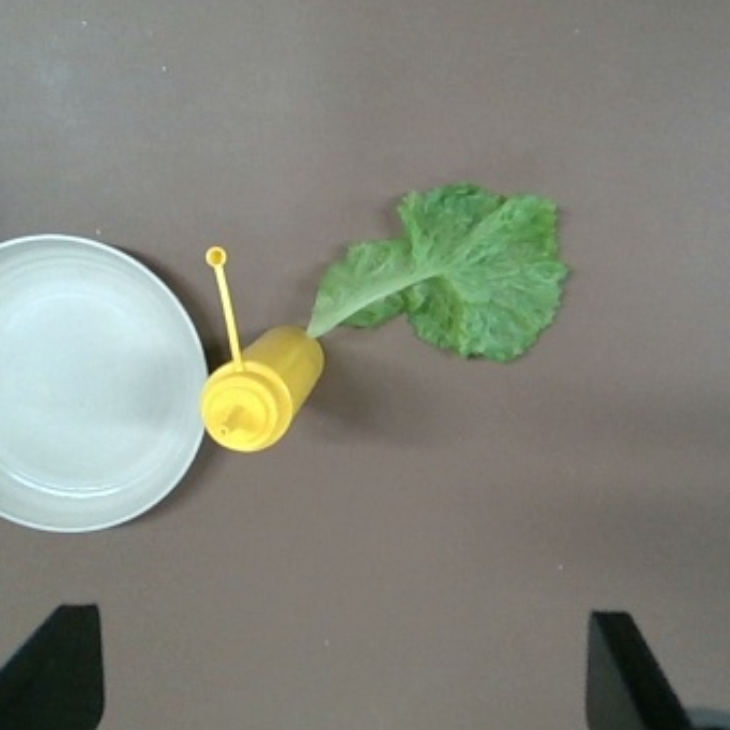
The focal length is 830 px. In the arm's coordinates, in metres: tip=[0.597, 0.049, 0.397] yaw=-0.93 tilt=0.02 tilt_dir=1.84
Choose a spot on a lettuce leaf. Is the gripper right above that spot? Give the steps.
Lettuce leaf: pixel (475, 271)
Going straight down, the gripper lands at: (398, 353)
Gap right in the picture ~ 0.050 m
Gap up in the picture ~ 0.055 m
Picture right, in the arm's axes = (cos(yaw), sin(yaw)) = (cos(-0.93), sin(-0.93)) = (0.598, -0.802)
Picture up, in the arm's axes = (-sin(yaw), cos(yaw)) = (0.802, 0.598)
Move = gap right * picture right + gap up * picture up = 0.050 * (0.598, -0.802) + 0.055 * (0.802, 0.598) = (0.074, -0.007) m
Goal = tip + move = (0.597, 0.049) + (0.074, -0.007) = (0.671, 0.042) m
Distance to move = sqrt(0.074**2 + (-0.007)**2) = 0.074 m
Lined up (within 0.02 m)? 0.074 >= 0.02, so no
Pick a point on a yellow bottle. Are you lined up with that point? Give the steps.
Yellow bottle: pixel (256, 393)
Going straight down, the gripper lands at: (398, 353)
Gap right in the picture ~ -0.068 m
Gap up in the picture ~ 0.001 m
Picture right, in the arm's axes = (cos(yaw), sin(yaw)) = (cos(-0.93), sin(-0.93)) = (0.598, -0.802)
Picture up, in the arm's axes = (-sin(yaw), cos(yaw)) = (0.802, 0.598)
Move = gap right * picture right + gap up * picture up = -0.068 * (0.598, -0.802) + 0.001 * (0.802, 0.598) = (-0.040, 0.055) m
Goal = tip + move = (0.597, 0.049) + (-0.040, 0.055) = (0.557, 0.104) m
Distance to move = sqrt((-0.040)**2 + 0.055**2) = 0.068 m
Lined up (within 0.02 m)? 0.068 >= 0.02, so no
